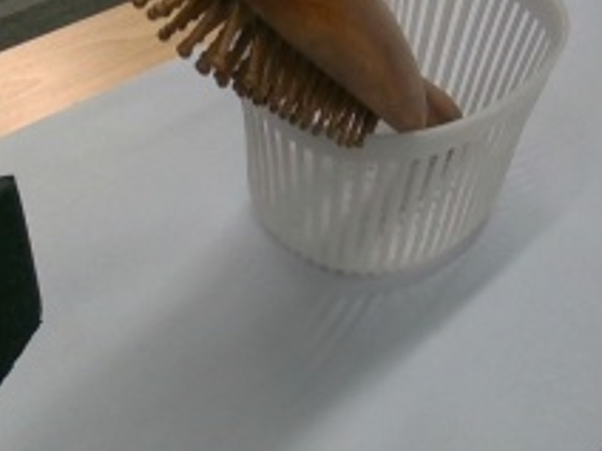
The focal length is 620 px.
In terms of distance to the camera, which is greater: the point at [376, 95] or the white slotted basket seen at [407, 188]? Format: JSON
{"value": "white slotted basket seen at [407, 188]"}
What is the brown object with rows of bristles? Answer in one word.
Hairbrush
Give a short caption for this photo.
Items on a pale surface
What depth would a depth sensor at the camera report for the wooden hairbrush seen at [293, 15] (cm)? Format: JSON
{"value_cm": 12.8}
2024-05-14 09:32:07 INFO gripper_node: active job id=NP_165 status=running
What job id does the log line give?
The job id in the log line is NP_165.
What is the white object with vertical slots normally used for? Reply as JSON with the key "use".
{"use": "holding or storing small items"}
